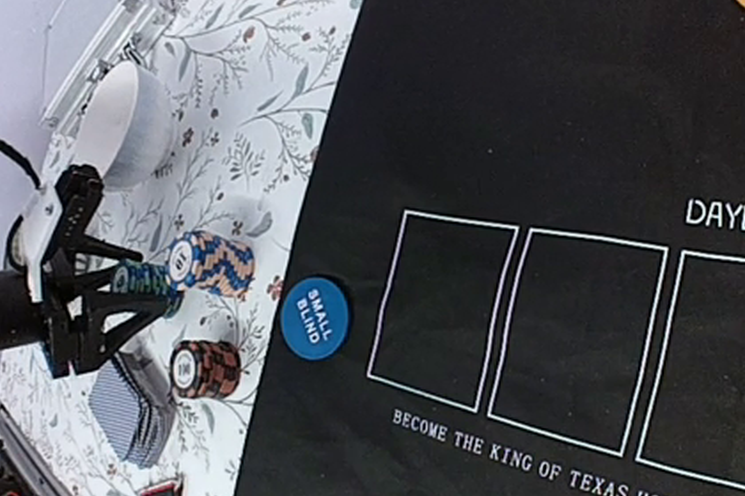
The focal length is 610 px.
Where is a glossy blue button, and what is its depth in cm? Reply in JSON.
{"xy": [314, 314], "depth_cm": 35.3}
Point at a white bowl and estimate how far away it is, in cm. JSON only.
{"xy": [125, 128], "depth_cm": 44.6}
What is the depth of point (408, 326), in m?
0.324
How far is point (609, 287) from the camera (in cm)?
26.7
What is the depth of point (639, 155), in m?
0.270
